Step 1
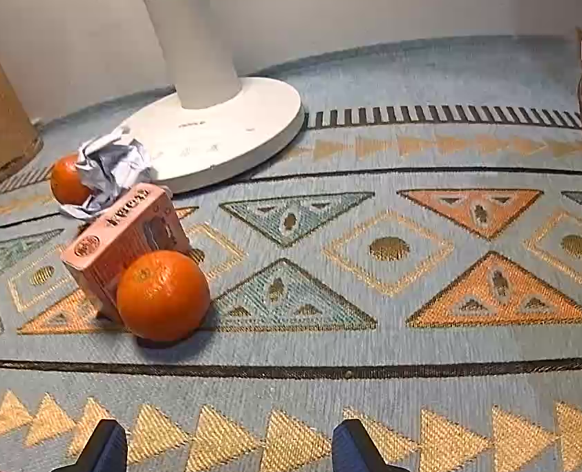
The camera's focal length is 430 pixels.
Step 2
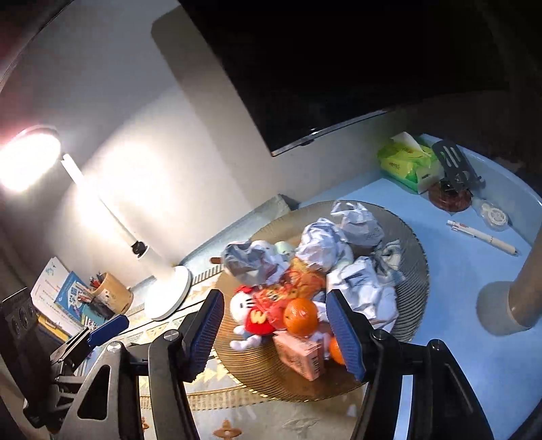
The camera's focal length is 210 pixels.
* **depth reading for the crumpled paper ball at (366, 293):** 18.7 centimetres.
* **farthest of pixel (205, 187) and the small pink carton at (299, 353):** Pixel (205, 187).
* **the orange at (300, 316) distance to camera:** 18.7 centimetres.
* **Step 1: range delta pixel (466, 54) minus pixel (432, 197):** 11.4 centimetres.
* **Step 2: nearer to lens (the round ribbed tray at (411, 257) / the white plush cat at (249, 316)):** The round ribbed tray.
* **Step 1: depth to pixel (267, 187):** 25.1 centimetres.
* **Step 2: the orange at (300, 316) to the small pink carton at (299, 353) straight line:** 3.7 centimetres.
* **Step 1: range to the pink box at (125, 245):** 17.9 centimetres.
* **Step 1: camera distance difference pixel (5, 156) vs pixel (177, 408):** 20.7 centimetres.
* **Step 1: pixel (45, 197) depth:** 31.0 centimetres.
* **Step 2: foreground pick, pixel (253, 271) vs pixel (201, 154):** Pixel (253, 271).
